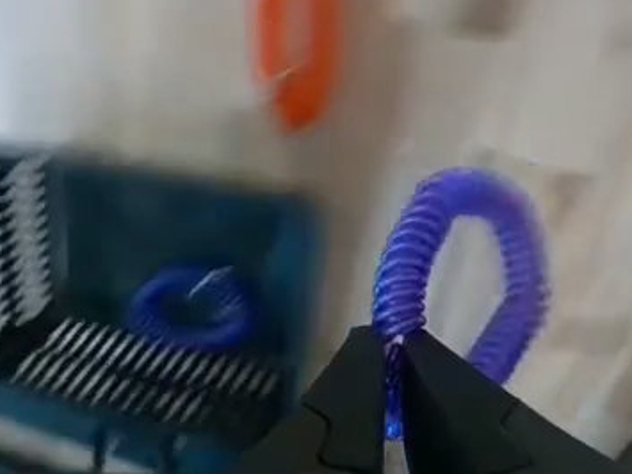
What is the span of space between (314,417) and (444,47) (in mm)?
181

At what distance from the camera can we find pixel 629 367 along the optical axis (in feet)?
0.78

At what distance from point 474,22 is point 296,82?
7.0 cm

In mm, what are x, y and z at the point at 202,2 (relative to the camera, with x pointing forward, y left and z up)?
(235, 45, 93)

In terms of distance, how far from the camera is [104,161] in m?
0.27

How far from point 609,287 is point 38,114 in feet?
0.85

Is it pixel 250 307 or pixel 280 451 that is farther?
pixel 250 307

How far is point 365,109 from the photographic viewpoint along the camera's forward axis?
23.2cm

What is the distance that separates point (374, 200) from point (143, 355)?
135 mm

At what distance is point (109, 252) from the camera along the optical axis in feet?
0.92

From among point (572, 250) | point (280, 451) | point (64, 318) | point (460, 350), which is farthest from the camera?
point (64, 318)

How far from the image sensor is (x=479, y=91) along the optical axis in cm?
21.9

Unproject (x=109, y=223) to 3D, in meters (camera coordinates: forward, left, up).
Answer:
(0.275, 0.097, 0.006)

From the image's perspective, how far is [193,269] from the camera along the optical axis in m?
0.27

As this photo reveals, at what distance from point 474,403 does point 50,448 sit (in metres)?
0.33

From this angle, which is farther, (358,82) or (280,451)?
(358,82)

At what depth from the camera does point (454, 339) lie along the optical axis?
254 millimetres

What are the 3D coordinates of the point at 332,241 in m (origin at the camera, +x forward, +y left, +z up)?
(0.253, -0.007, -0.002)

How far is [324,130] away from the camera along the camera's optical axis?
238 millimetres

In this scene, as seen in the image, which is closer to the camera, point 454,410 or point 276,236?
point 454,410

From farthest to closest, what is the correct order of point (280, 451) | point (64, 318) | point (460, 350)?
point (64, 318) > point (460, 350) > point (280, 451)

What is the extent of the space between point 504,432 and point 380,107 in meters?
0.18

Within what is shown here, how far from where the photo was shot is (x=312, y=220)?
9.89 inches
